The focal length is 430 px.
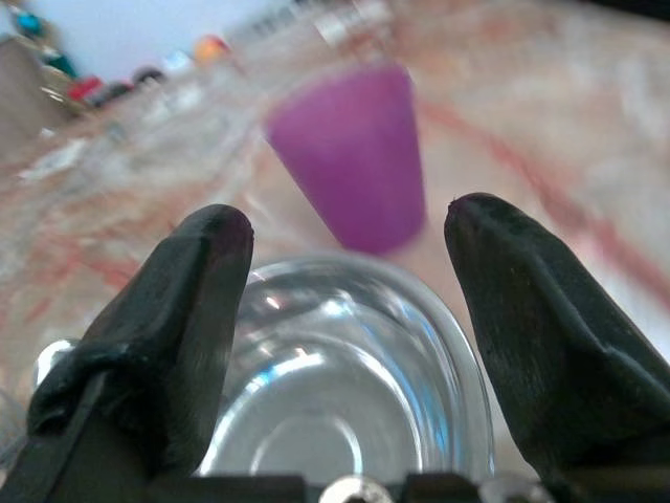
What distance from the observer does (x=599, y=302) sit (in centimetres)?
5.9

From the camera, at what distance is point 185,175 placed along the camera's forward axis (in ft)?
1.41

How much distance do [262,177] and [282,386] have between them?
8.38 inches

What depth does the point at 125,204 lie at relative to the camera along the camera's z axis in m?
0.43

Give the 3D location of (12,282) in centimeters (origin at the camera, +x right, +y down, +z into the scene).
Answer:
(-29.8, 3.2, 38.9)

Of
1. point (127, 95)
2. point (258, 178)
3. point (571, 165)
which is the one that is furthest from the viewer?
point (127, 95)

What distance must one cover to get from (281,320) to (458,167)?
0.15m

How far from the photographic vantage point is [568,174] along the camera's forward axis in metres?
0.23

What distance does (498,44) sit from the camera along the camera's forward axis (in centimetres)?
38.4

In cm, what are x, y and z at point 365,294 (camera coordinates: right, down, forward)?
(1.5, 2.2, 19.4)

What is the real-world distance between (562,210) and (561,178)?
27 millimetres

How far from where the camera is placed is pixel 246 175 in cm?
37.5

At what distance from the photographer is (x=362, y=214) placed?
0.20 m

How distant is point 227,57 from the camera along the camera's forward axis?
2.684ft

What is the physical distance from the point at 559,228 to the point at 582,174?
0.05 metres

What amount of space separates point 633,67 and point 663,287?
196 mm

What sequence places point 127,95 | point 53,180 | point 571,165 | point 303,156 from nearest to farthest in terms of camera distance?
point 303,156 < point 571,165 < point 53,180 < point 127,95

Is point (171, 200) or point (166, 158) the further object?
point (166, 158)

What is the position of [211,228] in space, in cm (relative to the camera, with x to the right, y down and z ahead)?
(-2.3, -0.3, 7.9)

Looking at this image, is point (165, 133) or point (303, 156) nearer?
point (303, 156)

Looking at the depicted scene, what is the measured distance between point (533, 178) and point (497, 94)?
114 millimetres

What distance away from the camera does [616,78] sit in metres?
0.28

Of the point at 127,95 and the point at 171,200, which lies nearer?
the point at 171,200
